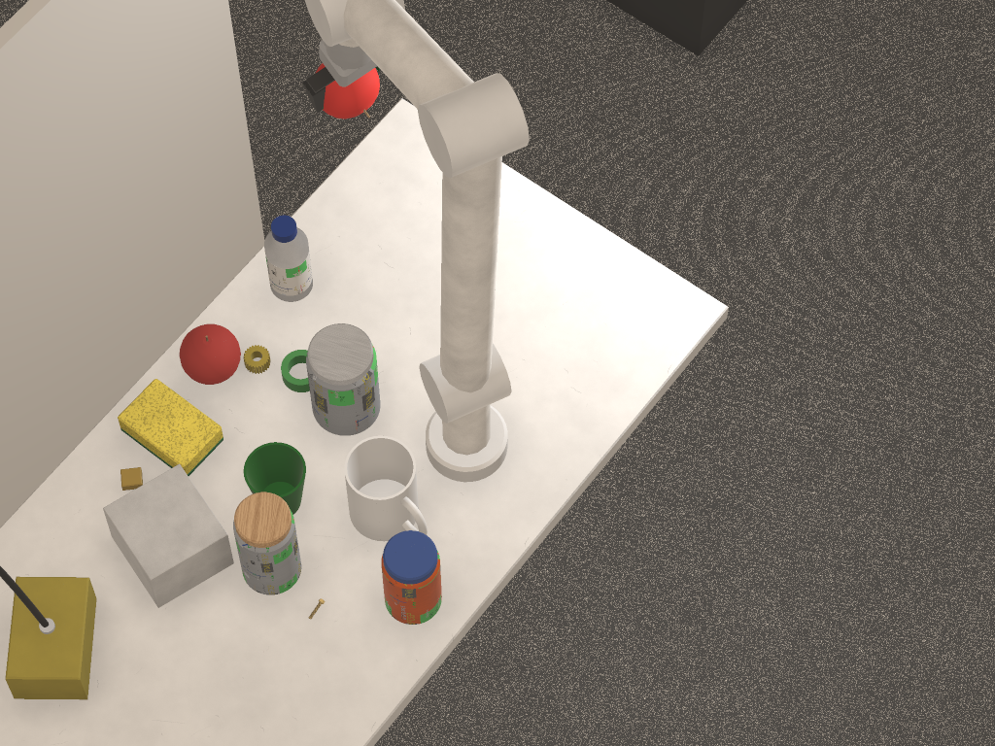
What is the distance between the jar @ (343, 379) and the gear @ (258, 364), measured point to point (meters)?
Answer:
0.18
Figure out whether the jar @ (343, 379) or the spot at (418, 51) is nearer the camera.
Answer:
spot at (418, 51)
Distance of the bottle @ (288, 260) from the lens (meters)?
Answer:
3.09
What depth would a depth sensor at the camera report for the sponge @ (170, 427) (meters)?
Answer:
3.05
